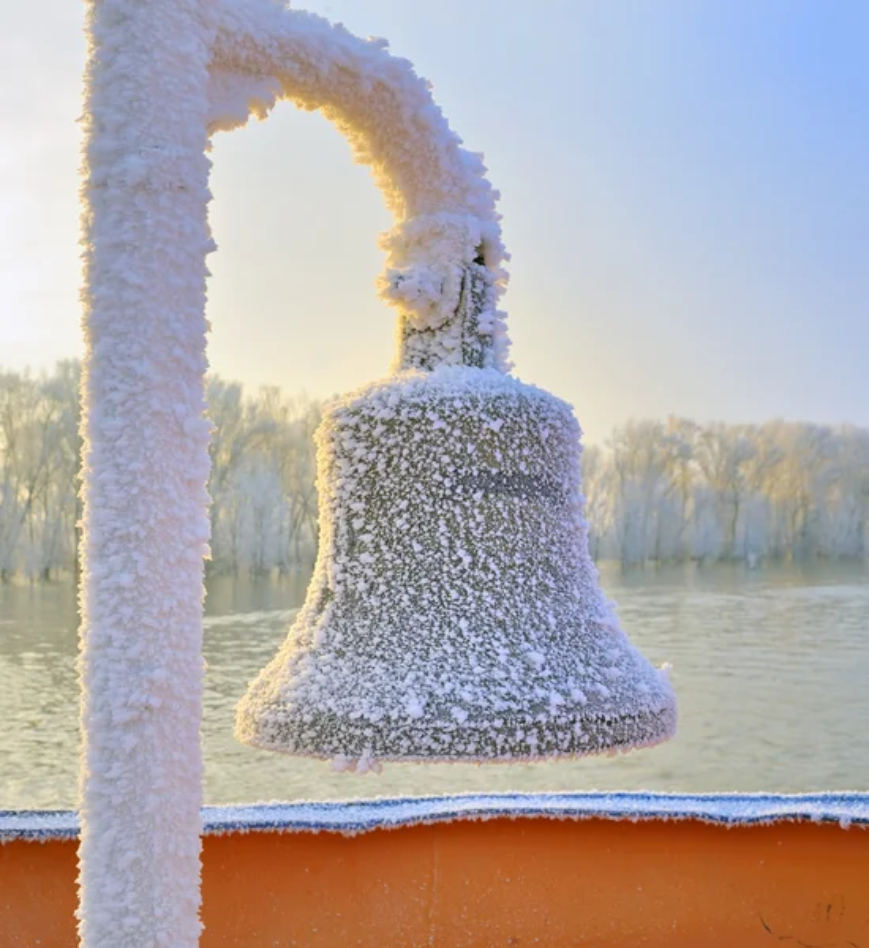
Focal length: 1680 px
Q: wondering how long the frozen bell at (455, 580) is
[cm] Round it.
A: Around 30 cm, longest side.
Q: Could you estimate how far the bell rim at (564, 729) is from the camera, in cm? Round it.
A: 97 cm or so.
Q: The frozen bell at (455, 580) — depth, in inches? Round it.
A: The camera is 41 in from the frozen bell at (455, 580).
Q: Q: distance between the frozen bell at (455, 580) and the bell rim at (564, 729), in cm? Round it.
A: approx 12 cm
